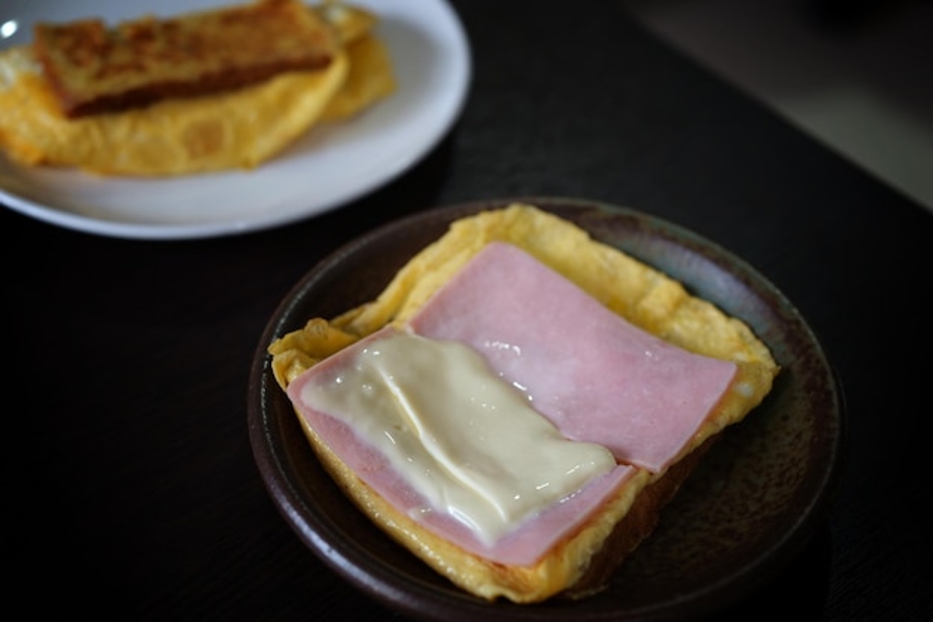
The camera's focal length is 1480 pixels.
What's the actual width across the sandwich located at (x=519, y=400) in inches? Answer in a sentence.

The true width of the sandwich located at (x=519, y=400) is 4.6 inches.

Report the depth value at the sandwich located at (x=519, y=400). (Unit: inches) Answer in a sentence.

The image puts the sandwich located at (x=519, y=400) at a depth of 17.3 inches.

